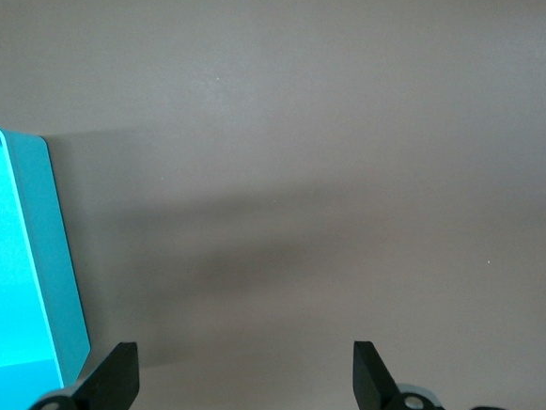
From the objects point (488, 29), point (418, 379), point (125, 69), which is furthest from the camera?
point (418, 379)

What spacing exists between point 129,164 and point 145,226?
8.2cm

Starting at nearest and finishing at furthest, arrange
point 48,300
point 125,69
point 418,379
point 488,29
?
point 48,300
point 125,69
point 488,29
point 418,379

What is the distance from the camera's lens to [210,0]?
42.9cm

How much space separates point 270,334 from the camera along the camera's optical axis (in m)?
0.519

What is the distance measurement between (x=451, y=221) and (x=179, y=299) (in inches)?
15.66

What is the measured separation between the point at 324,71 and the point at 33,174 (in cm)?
36.0

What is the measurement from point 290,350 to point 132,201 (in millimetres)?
306

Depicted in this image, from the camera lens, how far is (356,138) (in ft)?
1.573

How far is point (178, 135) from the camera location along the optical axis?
454mm

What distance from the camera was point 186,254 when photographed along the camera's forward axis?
488 mm

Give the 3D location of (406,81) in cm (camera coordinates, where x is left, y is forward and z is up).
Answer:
(-17.2, 47.2, 16.0)

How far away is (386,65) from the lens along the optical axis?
46.5 cm

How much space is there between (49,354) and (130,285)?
0.145 m

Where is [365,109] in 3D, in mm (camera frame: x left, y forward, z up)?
(-119, 473, 123)

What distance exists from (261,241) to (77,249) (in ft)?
0.786

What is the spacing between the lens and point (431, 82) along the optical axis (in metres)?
0.476

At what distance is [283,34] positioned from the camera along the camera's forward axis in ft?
1.460

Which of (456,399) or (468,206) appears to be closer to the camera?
(468,206)

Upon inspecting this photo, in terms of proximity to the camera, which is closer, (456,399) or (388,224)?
(388,224)

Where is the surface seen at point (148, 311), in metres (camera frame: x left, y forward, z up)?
(0.172, 0.495, -0.147)

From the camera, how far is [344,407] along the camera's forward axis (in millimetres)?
557

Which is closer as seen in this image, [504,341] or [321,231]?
[321,231]
